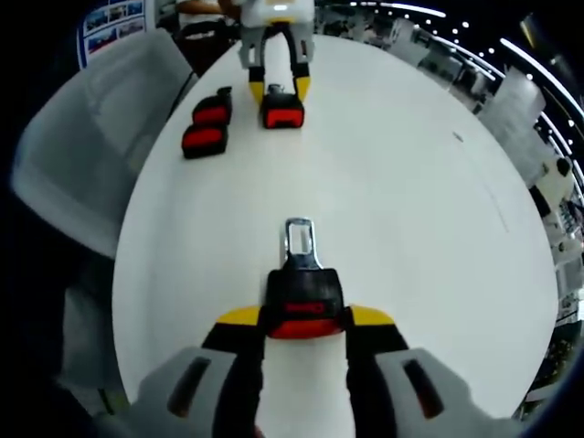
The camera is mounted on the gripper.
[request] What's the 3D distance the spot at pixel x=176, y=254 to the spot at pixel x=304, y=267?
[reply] Going straight from the spot at pixel x=176, y=254 to the spot at pixel x=304, y=267 covers 10.8 centimetres.
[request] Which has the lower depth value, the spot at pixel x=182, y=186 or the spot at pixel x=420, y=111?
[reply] When the spot at pixel x=182, y=186 and the spot at pixel x=420, y=111 are compared by distance to the camera, the closer is the spot at pixel x=182, y=186.
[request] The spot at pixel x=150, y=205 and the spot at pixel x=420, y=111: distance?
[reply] The spot at pixel x=420, y=111 lies at a distance from the spot at pixel x=150, y=205 of about 54.9 centimetres.
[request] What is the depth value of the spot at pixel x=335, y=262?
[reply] From the viewpoint of this photo, the spot at pixel x=335, y=262 is 14.9 centimetres away.
